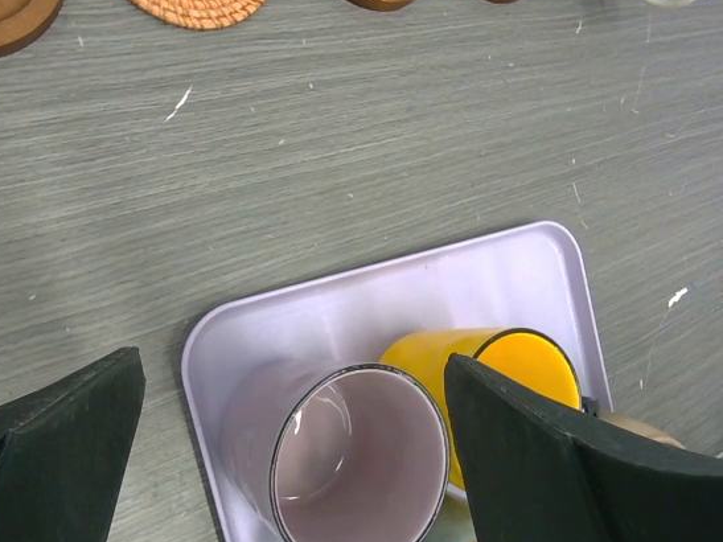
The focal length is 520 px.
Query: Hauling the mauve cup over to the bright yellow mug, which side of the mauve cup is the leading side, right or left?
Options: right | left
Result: right
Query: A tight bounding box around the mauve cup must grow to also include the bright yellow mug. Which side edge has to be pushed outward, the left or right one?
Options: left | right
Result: right
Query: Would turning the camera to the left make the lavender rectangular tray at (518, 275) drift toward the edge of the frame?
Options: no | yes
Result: yes
